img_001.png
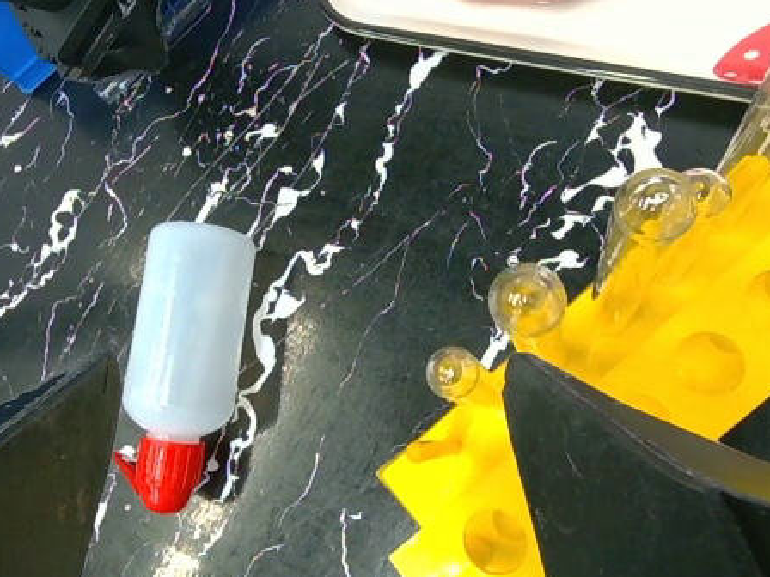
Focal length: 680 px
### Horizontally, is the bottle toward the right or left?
left

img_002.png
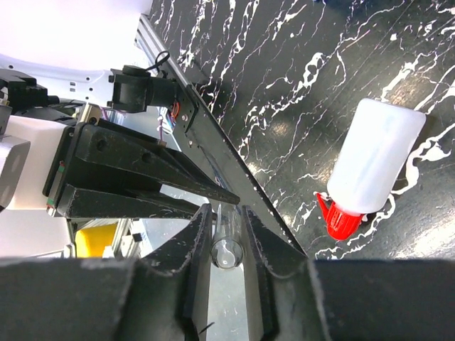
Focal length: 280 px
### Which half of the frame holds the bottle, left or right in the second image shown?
right

